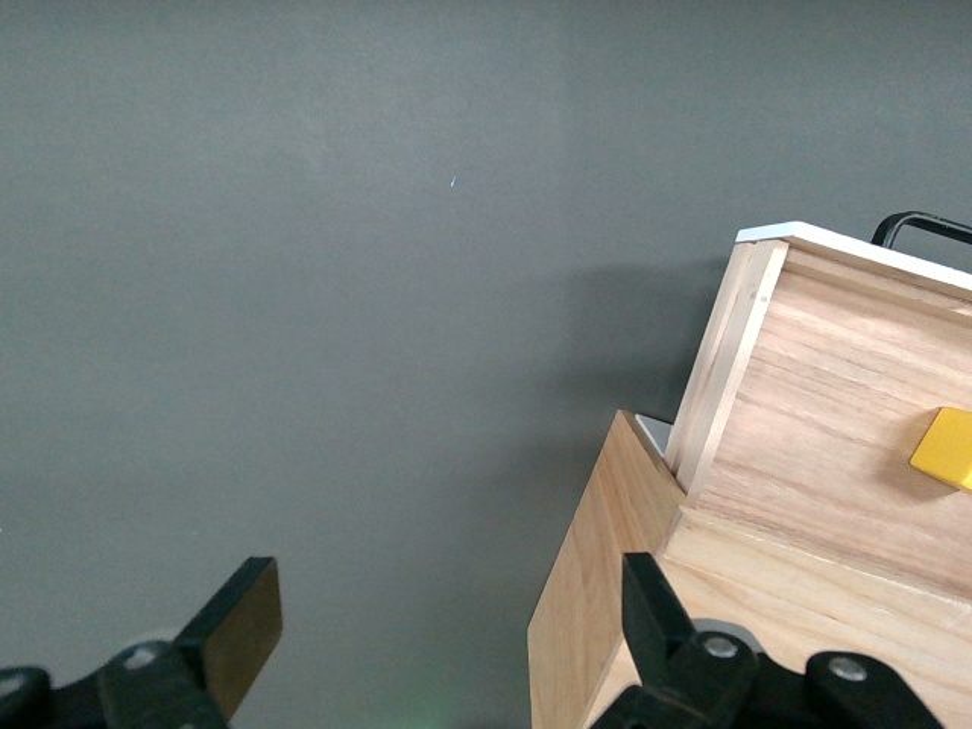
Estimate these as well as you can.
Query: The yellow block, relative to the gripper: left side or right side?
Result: right
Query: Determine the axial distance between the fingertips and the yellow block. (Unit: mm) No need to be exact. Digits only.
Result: 245
